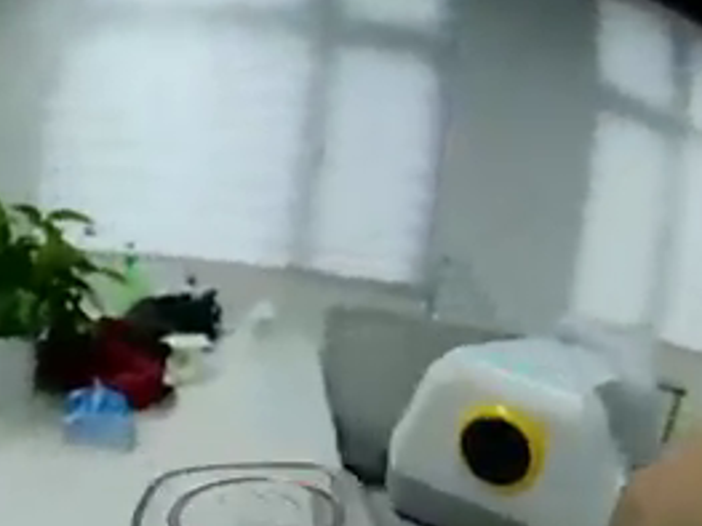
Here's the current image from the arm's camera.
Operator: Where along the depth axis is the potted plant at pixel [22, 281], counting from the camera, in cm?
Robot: Roughly 82 centimetres from the viewpoint.
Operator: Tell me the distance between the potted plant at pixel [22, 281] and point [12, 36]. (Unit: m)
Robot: Roughly 1.85 metres.
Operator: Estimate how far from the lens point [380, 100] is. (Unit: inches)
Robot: 90 inches.
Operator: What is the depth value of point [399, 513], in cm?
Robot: The depth is 18 centimetres.
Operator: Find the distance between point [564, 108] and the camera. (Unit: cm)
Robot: Roughly 231 centimetres from the viewpoint.
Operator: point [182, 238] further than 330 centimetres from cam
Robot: no
